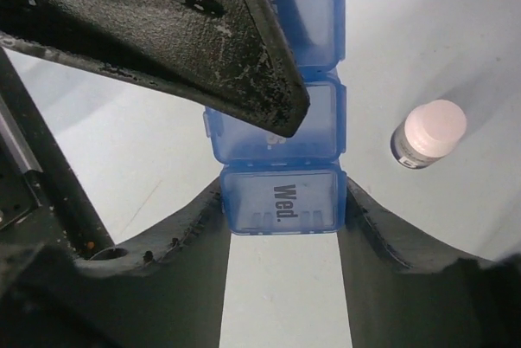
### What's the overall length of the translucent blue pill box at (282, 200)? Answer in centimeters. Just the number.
4

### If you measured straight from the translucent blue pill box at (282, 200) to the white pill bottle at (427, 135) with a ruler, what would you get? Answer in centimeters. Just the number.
23

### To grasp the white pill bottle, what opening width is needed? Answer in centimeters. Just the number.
5

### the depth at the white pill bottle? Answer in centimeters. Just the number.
31

